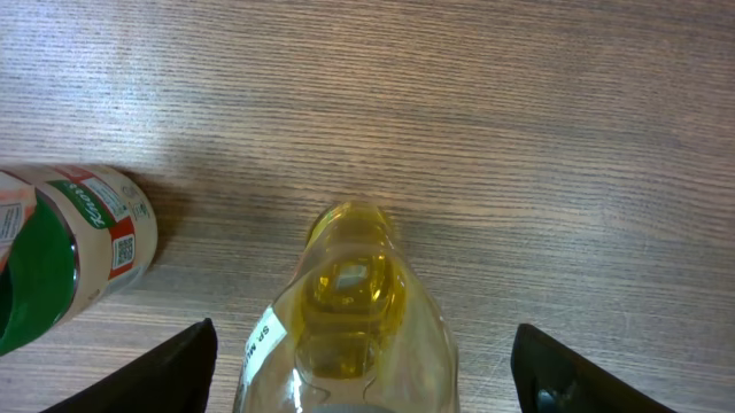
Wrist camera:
Input: Should the jaws be shifted right to match up with the bottle at (85, 234)? (Y/N)
Output: N
Input: Ignoring left-right and up-down, how far ahead of the fingers along the tool axis is the bottle at (85, 234) in mm? Digits only.
Output: 48
